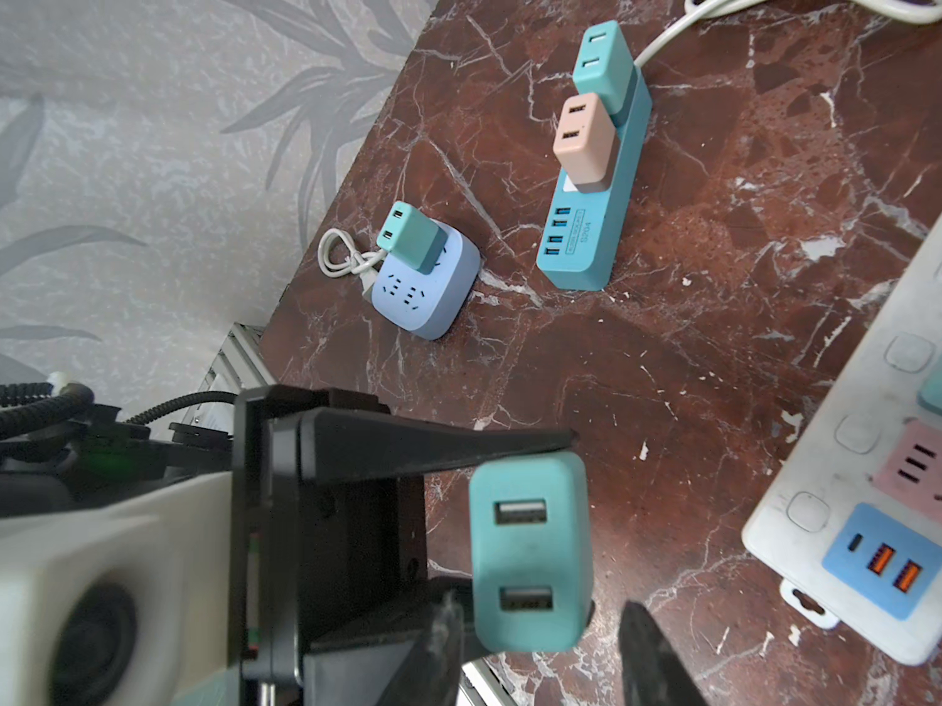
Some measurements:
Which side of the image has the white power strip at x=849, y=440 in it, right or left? right
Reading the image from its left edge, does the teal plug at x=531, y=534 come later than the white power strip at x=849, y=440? no
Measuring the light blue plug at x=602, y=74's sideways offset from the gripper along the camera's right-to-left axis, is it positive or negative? negative
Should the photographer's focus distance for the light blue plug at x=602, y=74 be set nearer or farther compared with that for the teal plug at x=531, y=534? farther
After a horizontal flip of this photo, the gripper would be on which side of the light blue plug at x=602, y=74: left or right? right
